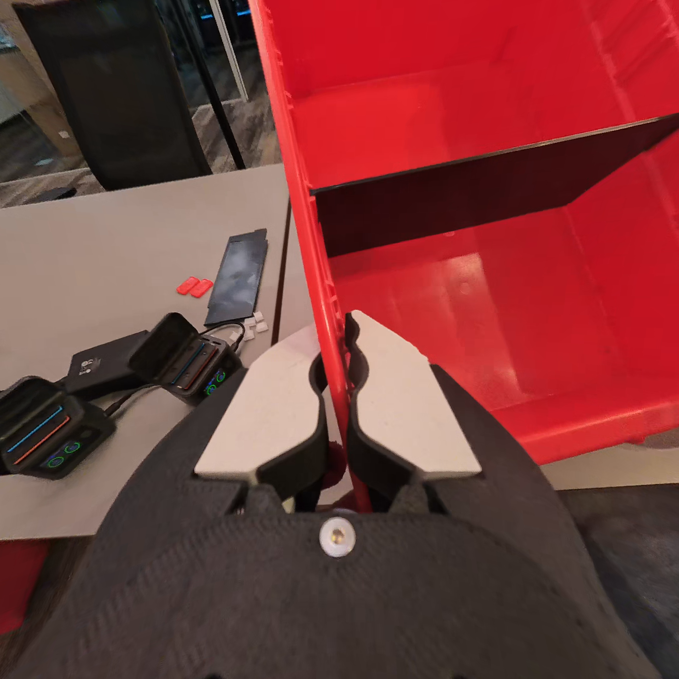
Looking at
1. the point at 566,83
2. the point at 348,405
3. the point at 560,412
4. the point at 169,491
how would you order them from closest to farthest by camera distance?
the point at 169,491
the point at 348,405
the point at 560,412
the point at 566,83

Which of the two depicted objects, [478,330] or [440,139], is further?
[440,139]

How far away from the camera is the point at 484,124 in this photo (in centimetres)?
21.7

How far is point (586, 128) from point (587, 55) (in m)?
0.041

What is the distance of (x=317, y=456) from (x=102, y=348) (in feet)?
1.464

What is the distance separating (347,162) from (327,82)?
0.064 metres

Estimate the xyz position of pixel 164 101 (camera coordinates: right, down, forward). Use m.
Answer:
(-0.483, -0.656, 0.785)

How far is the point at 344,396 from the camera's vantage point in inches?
3.85

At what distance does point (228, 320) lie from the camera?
41.7 centimetres

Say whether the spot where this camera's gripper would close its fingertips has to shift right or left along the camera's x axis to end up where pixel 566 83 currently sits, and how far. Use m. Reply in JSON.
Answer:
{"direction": "right", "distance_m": 0.153}

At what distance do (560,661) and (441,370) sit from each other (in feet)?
0.209

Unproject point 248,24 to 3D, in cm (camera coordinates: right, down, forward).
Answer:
(-143.0, -494.9, 447.2)

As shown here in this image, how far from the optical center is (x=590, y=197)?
0.193 meters

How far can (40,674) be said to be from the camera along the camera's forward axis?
0.125ft

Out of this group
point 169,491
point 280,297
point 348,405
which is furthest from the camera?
point 280,297

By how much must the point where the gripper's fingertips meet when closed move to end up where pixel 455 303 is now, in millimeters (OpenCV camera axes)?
(80, -14, 54)

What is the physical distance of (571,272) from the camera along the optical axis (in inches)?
7.96

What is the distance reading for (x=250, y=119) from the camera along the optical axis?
296.3 cm

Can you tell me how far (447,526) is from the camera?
5.0 cm

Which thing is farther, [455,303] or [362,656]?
[455,303]

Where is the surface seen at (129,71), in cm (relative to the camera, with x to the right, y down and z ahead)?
(-56.6, -72.2, 76.9)

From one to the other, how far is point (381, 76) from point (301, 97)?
0.063 metres

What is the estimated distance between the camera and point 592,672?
0.119ft

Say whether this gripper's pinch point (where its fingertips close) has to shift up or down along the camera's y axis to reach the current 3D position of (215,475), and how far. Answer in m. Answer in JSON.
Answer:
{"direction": "down", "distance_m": 0.040}

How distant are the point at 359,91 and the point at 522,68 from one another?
0.409ft

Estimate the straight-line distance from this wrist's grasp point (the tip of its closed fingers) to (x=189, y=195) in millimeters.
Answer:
713

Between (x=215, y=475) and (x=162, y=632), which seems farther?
(x=215, y=475)
